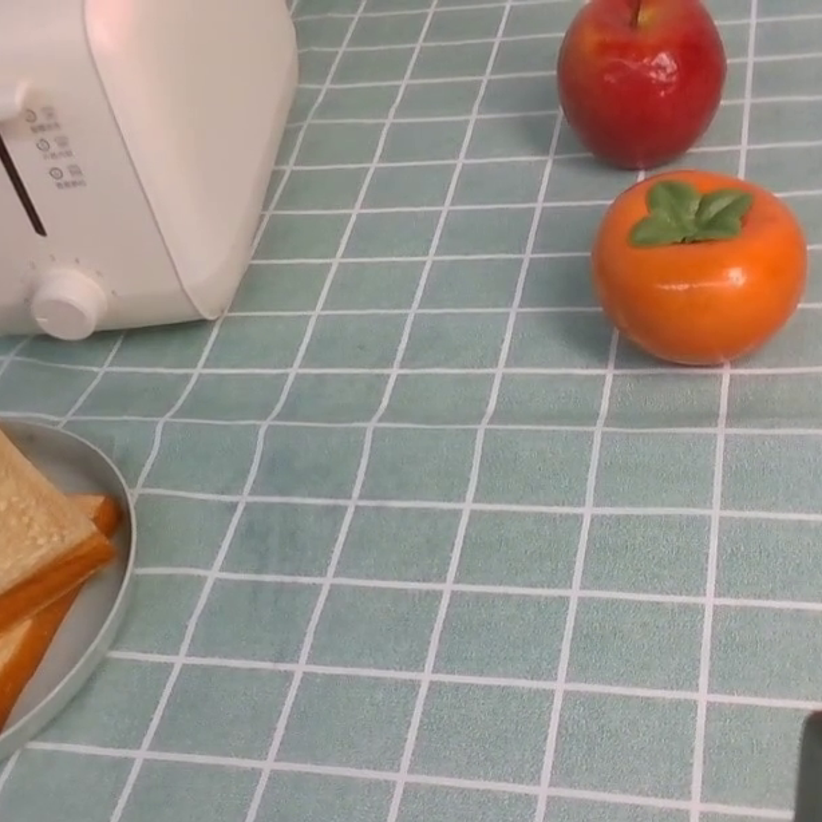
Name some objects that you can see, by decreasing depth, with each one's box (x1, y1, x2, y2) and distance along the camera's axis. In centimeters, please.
1. red apple: [557, 0, 727, 169]; 55.7 cm
2. orange persimmon: [590, 170, 807, 365]; 46.5 cm

